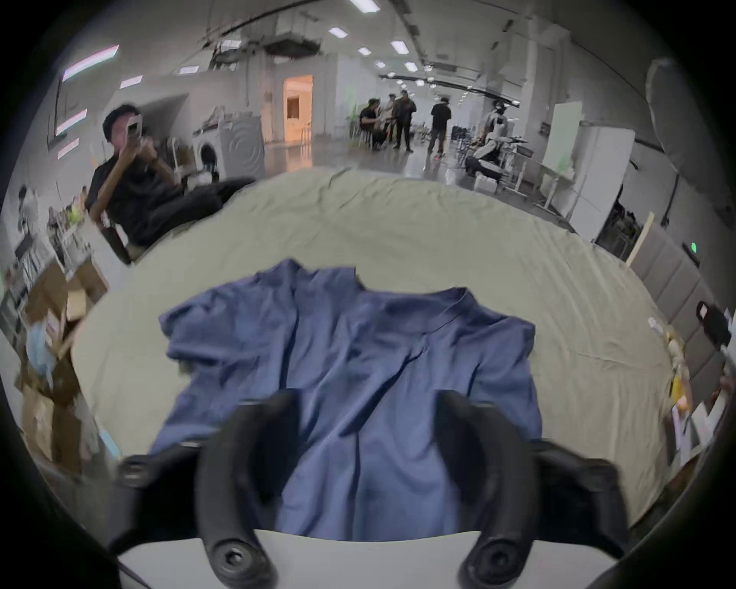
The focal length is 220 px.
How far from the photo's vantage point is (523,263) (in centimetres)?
43.4

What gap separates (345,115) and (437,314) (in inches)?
281.80

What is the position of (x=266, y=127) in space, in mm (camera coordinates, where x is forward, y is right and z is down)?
(4964, -3140, -5196)

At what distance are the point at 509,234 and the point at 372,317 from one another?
537 millimetres

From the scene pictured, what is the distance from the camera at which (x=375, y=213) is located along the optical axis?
52.0 cm

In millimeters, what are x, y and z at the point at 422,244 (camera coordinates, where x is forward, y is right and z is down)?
(431, 111, -106)

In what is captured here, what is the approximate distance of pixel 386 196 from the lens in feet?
2.026

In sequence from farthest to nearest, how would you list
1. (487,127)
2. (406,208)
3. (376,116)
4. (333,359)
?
(376,116)
(487,127)
(406,208)
(333,359)

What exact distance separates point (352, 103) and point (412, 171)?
431.4 centimetres

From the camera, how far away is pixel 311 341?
236 mm

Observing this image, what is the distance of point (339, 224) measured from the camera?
0.464m

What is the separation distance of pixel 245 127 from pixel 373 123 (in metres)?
3.151

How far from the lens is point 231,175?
5.484 ft

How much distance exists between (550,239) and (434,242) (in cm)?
54.1

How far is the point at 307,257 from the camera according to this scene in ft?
1.213

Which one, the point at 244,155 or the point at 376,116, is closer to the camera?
the point at 244,155

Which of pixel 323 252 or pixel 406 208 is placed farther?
pixel 406 208

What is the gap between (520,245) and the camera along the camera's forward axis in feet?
1.638

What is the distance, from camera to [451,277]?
0.364 metres

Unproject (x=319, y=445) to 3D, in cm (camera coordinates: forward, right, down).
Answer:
(16.3, -4.3, 13.3)

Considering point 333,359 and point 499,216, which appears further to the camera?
point 499,216

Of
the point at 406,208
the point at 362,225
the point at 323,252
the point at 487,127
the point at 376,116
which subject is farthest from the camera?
the point at 376,116

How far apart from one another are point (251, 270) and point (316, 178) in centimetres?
57.7
